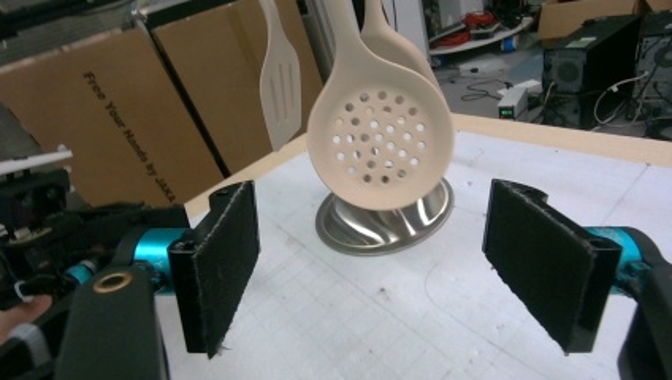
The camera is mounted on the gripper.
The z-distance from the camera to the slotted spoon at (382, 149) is 28 cm.
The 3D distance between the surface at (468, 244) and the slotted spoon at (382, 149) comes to 11 cm.
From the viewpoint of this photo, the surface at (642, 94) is 135 cm away.
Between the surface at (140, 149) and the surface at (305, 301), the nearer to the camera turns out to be the surface at (305, 301).
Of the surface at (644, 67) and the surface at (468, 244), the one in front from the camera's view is the surface at (468, 244).
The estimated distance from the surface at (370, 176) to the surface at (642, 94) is 163 cm.
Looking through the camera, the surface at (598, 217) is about 27 cm away.
